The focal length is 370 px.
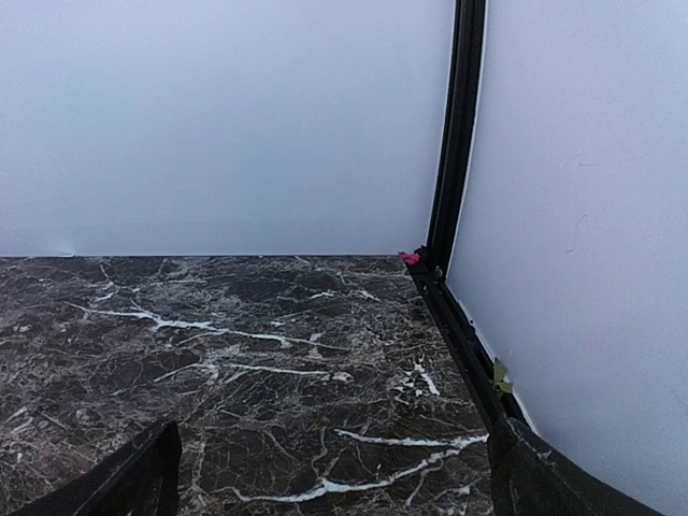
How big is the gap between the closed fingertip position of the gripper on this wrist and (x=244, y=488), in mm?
153

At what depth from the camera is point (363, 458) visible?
0.744 feet

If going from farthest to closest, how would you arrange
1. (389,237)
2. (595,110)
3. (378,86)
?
(389,237) → (378,86) → (595,110)

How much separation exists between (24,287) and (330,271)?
0.415 metres

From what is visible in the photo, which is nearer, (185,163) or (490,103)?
(490,103)

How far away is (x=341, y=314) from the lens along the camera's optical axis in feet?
1.235

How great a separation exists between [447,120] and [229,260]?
0.338 meters

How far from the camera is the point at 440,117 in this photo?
1.491 ft

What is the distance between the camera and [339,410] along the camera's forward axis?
0.266m

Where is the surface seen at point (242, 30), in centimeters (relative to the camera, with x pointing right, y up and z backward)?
(-11.1, 27.7, -38.0)

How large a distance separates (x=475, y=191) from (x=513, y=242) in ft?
0.358

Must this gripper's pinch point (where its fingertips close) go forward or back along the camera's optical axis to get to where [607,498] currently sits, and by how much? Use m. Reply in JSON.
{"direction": "back", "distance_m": 0.046}

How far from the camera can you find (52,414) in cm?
22.0

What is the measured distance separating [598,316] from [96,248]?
62.4cm

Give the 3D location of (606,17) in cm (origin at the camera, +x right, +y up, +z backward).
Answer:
(20.6, 18.2, -18.3)

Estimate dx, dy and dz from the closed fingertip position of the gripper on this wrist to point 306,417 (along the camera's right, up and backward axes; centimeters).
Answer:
(-2.0, -6.6, -16.4)

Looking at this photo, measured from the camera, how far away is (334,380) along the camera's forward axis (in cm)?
29.5

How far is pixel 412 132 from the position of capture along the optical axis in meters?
0.462

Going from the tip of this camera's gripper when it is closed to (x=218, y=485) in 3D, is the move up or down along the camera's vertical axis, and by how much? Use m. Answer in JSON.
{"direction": "down", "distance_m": 0.094}

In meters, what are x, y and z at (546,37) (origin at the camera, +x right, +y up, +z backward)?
(0.199, 0.208, -0.262)

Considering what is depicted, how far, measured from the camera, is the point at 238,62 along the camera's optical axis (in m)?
0.399

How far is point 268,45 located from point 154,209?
268mm

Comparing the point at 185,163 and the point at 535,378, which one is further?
the point at 185,163

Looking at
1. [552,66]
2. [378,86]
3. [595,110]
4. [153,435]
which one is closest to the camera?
[153,435]

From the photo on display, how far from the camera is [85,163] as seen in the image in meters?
0.428

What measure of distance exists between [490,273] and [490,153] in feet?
0.468

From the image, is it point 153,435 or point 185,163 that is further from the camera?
point 185,163
